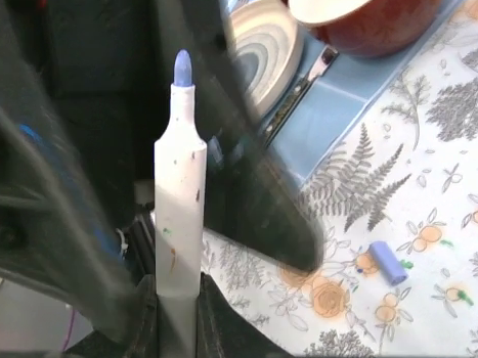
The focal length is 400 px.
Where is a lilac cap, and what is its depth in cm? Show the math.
Position in the image: (387, 261)
Endpoints: (374, 242), (400, 282)
Size in the image = √((400 − 374)² + (282 − 242)²) = 48 px
Actual size ≈ 3.4 cm
Depth = focal length × actual size ÷ size in the image = 400 × 3.4 ÷ 48 = 28.3 cm
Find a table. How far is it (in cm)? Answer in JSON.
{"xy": [429, 320], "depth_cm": 24.8}
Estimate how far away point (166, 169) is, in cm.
9.9
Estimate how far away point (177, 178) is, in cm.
10.0
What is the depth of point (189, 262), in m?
0.112
